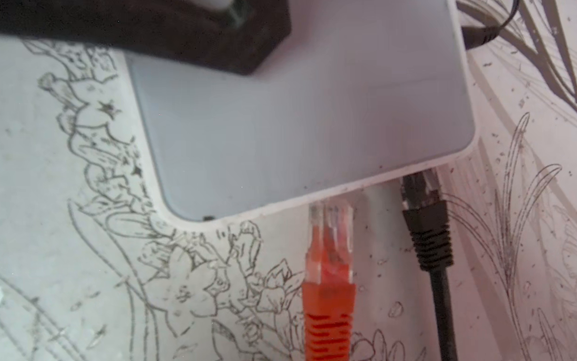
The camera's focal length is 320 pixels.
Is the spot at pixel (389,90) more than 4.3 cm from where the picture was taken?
Yes.
